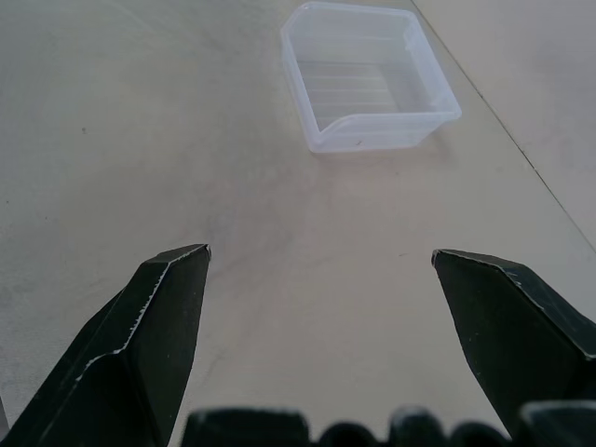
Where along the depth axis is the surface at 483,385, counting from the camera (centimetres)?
7.9 cm
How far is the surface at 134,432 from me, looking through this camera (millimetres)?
62 mm
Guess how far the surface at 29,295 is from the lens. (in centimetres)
18.8 cm
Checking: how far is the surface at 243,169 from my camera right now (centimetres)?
25.6 cm
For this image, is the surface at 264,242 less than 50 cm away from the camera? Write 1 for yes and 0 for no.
1
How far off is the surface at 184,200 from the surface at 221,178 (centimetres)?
3.0 cm
